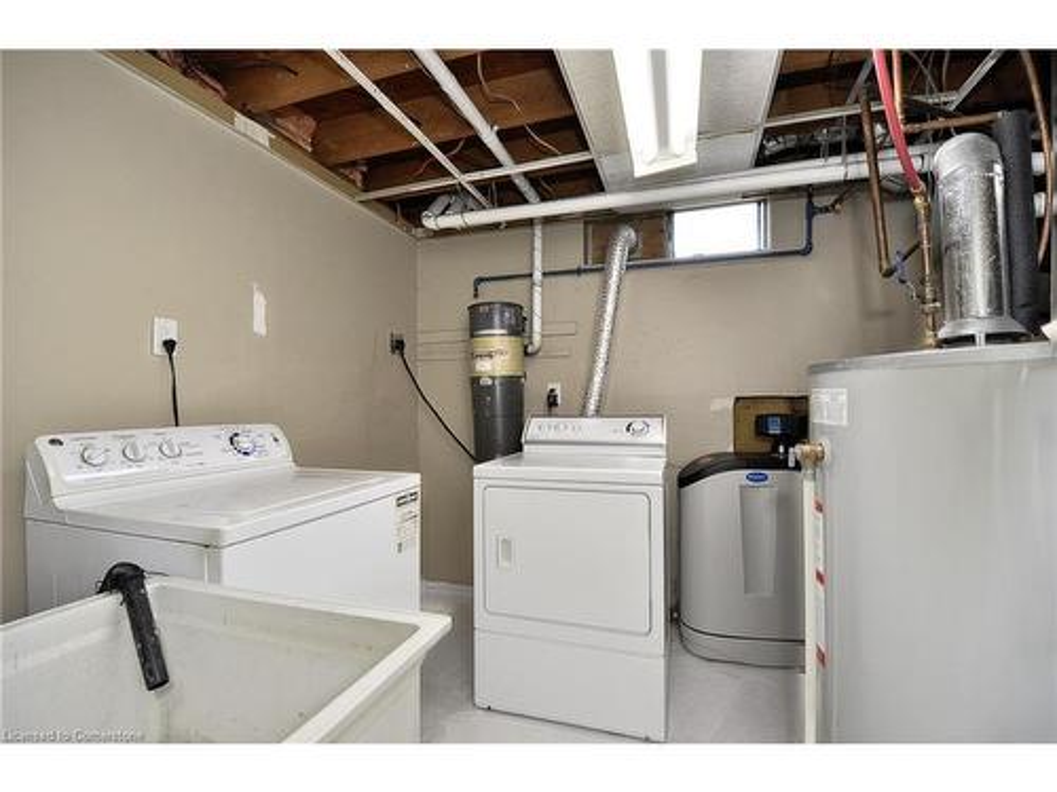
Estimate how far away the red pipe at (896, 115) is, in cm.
114.1
